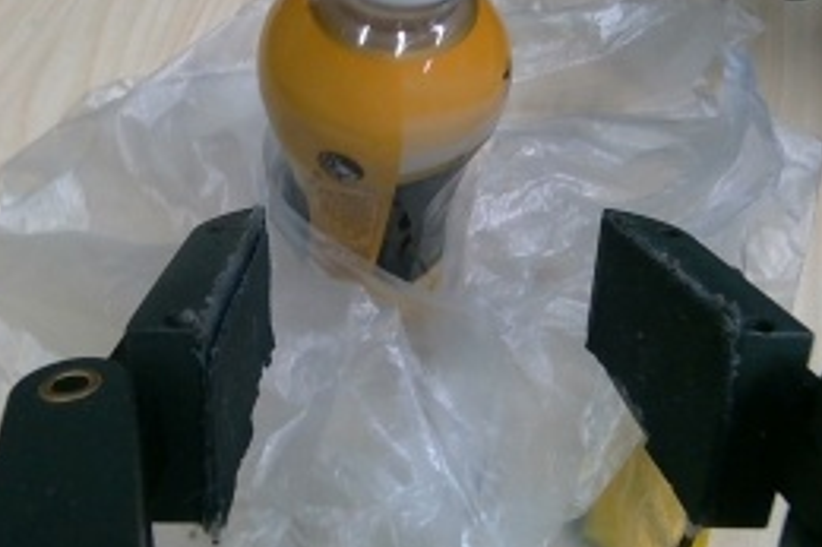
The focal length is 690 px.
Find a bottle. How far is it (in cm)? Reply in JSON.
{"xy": [384, 55], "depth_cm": 13.9}
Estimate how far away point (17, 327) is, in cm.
19.6
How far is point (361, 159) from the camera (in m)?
0.152
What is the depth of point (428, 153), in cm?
15.1
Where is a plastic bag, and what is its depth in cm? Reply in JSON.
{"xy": [444, 434], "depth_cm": 17.6}
